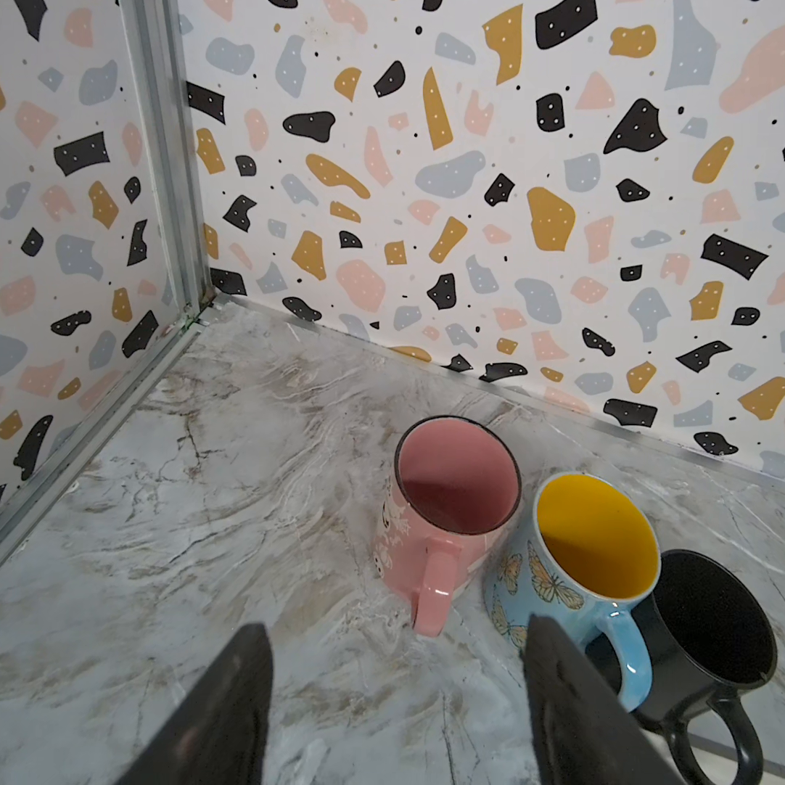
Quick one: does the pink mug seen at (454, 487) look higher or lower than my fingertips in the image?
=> Higher.
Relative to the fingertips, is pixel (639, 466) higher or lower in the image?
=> Higher.
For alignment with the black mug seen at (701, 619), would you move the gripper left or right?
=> Right.
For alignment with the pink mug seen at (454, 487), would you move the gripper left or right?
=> Right.
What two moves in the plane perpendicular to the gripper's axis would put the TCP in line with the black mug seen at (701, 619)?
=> 22.0cm right and 21.8cm down.
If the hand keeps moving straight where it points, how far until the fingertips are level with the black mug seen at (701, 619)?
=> 17.5cm.
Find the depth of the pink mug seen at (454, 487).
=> 38.0cm.
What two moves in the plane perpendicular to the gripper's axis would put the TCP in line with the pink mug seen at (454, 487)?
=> 4.6cm right and 15.7cm down.
